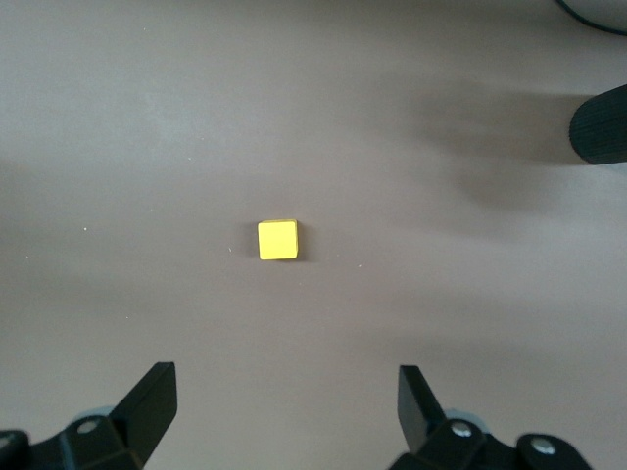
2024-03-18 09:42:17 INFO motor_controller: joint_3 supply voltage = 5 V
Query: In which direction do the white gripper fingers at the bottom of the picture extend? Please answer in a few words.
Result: The gripper fingers are black, extending upward.
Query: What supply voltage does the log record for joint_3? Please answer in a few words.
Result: The supply voltage is 5 V.
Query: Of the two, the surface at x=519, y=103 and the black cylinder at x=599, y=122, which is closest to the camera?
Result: The closer one is the black cylinder at x=599, y=122.
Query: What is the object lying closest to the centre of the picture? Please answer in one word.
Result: Block
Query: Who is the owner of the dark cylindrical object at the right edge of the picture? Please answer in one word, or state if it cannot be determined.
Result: Unknown
